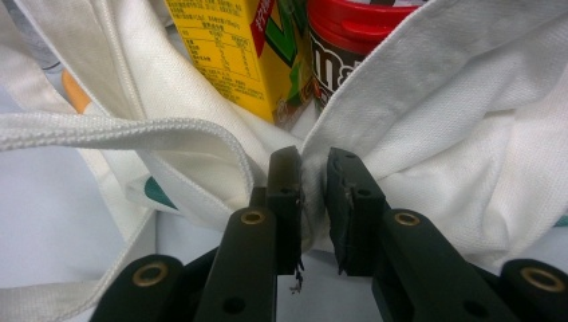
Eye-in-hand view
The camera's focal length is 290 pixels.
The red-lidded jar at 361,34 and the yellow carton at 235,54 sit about 2.1in from each other.
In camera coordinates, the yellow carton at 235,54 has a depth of 4.7in.
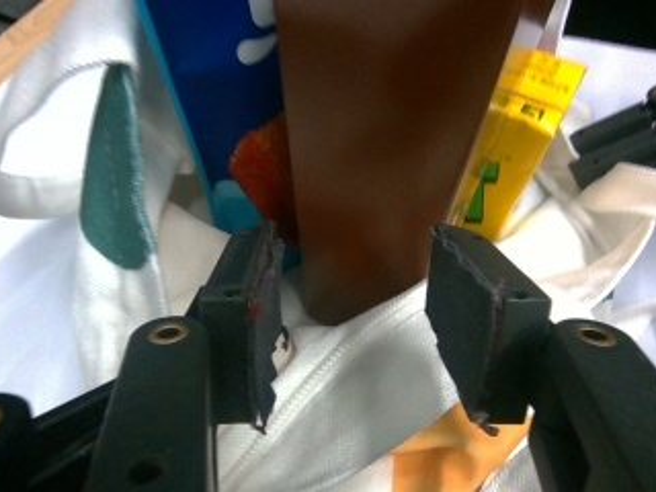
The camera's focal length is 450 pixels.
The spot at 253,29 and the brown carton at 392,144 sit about 2.1in from each other.
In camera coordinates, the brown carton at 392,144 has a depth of 4.4in.
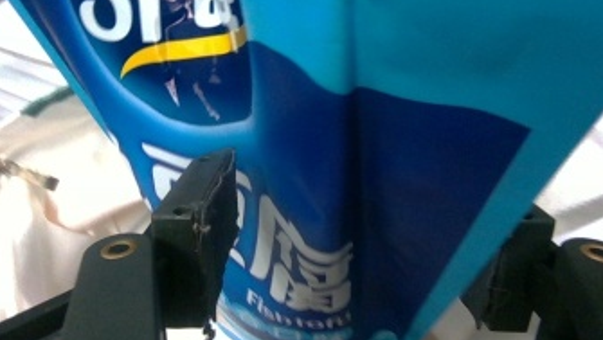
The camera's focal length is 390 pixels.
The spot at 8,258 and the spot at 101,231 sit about 2.5in from each other.
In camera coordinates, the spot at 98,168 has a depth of 8.8in.
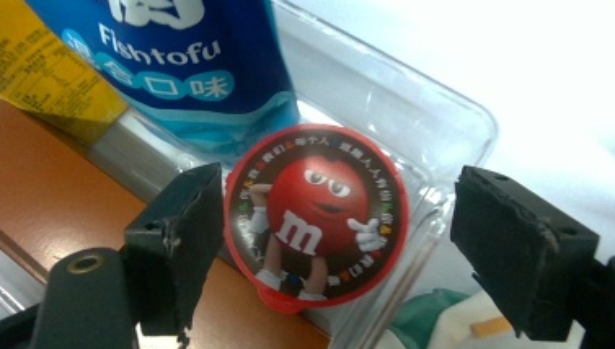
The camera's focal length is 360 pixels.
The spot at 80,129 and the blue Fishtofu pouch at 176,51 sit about 5.6in from each other.
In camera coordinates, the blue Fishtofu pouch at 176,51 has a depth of 3.6in.
